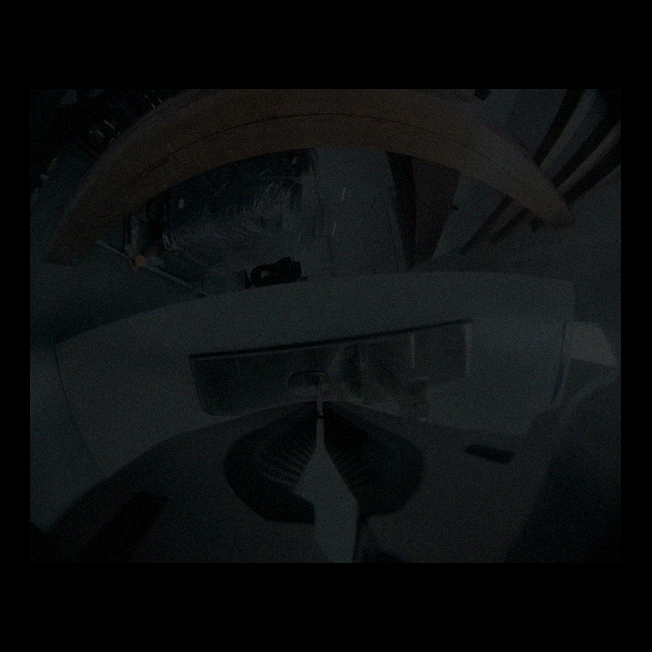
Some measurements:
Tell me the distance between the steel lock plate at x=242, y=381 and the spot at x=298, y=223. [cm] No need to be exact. ~79 cm
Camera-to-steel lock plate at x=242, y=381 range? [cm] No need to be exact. ~15 cm
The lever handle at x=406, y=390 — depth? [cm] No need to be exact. ~12 cm
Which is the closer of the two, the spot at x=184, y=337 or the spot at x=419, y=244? the spot at x=184, y=337
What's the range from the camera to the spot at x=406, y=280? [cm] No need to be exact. ~15 cm
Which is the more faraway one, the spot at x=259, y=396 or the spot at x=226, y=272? the spot at x=226, y=272
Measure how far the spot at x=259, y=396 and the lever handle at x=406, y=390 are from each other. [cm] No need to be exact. ~14 cm
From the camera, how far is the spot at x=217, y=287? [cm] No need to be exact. ~147 cm
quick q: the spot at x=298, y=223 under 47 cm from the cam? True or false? false
